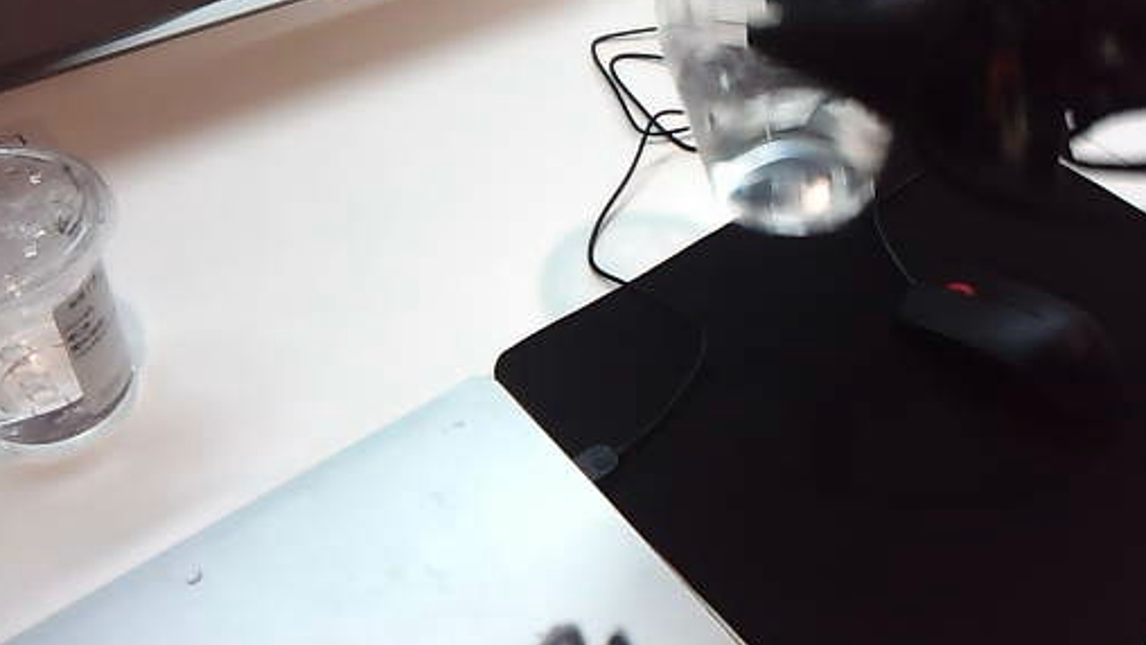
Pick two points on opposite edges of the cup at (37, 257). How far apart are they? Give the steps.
Real size ≈ 12.3 cm
Edge pixels: (33, 150), (45, 445)
Size in the image = √((45 - 33)² + (445 - 150)²) = 295 px
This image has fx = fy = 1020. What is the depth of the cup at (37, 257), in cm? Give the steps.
Depth = focal length · real size / size in the image = 1020 · 12.3 / 295 = 42.5 cm
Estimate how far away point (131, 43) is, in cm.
64.8
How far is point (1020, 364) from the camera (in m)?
0.48
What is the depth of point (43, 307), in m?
0.38
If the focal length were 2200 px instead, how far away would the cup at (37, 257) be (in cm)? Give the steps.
Depth = focal length · real size / size in the image = 2200 · 12.3 / 295 = 91.7 cm
